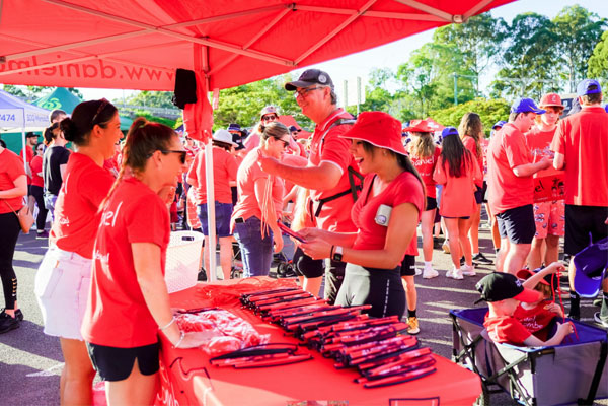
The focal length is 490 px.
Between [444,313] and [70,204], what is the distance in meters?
3.98

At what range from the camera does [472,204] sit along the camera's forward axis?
638cm

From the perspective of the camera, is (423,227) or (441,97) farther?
(441,97)

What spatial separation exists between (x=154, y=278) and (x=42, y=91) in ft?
211

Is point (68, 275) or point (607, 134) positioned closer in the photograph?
point (68, 275)

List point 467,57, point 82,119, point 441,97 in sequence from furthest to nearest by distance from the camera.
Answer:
point 467,57 > point 441,97 > point 82,119

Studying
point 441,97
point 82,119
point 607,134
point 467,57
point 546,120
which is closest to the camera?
point 82,119

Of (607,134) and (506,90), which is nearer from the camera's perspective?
(607,134)

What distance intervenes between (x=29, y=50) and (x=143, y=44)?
894 millimetres

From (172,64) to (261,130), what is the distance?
1446 mm

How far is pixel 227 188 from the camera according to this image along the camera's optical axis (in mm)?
6371

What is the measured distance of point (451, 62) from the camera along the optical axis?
60781mm

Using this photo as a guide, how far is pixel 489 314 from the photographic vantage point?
318cm

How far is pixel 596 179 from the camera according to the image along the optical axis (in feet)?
15.2

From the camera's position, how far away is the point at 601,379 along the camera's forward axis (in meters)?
3.03

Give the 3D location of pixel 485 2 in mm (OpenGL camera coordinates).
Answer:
(940, 1034, -2551)

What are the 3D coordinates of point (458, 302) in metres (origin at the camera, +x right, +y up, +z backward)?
(1.74, -1.12, -5.54)

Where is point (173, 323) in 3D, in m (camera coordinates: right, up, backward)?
(-0.50, -0.46, -1.88)

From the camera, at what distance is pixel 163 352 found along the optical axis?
2062 millimetres

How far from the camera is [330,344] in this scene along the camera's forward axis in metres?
1.77

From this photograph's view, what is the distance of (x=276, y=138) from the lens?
388 cm

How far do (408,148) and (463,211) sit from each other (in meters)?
1.45

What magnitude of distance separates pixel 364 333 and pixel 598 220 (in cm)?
390
